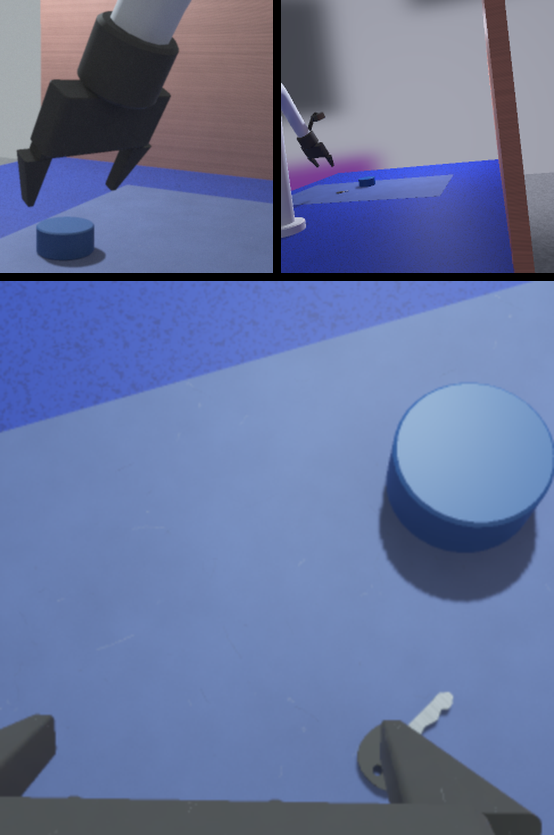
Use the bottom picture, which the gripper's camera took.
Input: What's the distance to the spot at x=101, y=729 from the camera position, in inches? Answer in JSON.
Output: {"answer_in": 10.7}
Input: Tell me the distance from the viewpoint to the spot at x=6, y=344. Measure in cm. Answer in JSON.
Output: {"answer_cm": 33.9}
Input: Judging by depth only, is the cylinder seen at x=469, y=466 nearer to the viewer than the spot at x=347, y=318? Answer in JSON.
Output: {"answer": true}
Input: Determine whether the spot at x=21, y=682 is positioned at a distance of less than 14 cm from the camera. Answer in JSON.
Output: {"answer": false}
